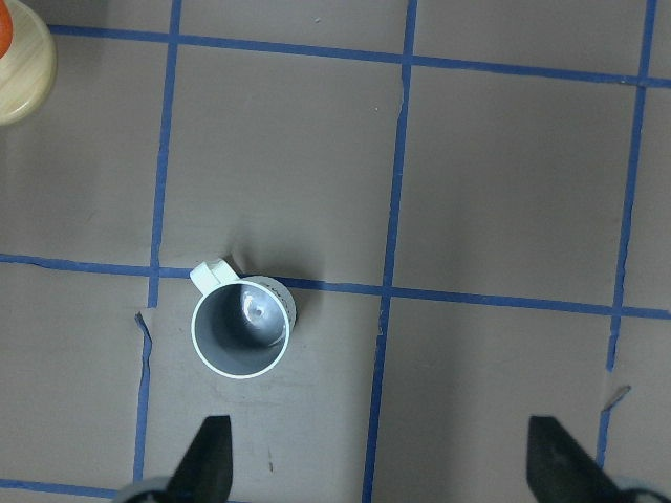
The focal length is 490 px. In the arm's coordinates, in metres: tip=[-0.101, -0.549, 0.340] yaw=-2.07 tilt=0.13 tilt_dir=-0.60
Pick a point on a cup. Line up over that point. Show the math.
Cup: pixel (243, 320)
Going straight down, the gripper lands at: (349, 316)
Gap right in the picture ~ -0.108 m
Gap up in the picture ~ -0.002 m
Picture right, in the arm's axes = (cos(yaw), sin(yaw)) = (cos(-2.07), sin(-2.07)) = (-0.479, -0.878)
Picture up, in the arm's axes = (-sin(yaw), cos(yaw)) = (0.878, -0.479)
Move = gap right * picture right + gap up * picture up = -0.108 * (-0.479, -0.878) + (-0.002) * (0.878, -0.479) = (0.050, 0.096) m
Target = tip + move = (-0.101, -0.549) + (0.050, 0.096) = (-0.051, -0.453) m
Distance to move = sqrt(0.050**2 + 0.096**2) = 0.108 m
Lined up already (within 0.02 m)? 0.108 >= 0.02, so no
